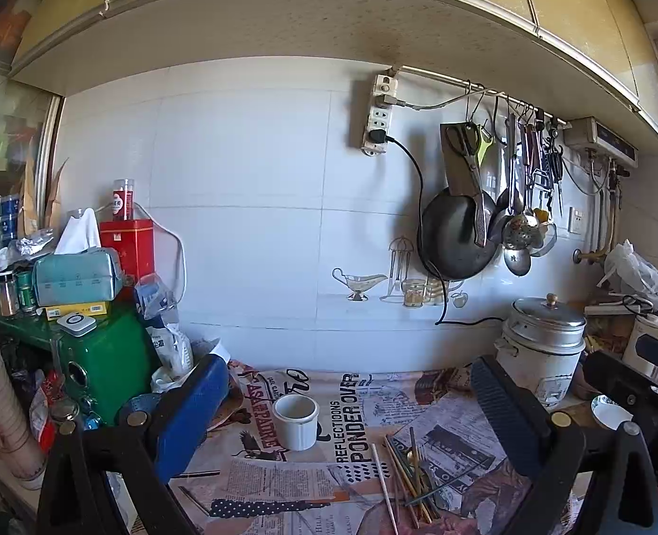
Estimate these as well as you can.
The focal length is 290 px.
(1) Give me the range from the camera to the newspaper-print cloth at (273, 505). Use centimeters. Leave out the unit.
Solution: 36.4
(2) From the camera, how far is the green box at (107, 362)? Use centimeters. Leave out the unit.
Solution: 41.1
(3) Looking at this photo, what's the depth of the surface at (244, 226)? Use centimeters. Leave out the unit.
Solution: 65.8
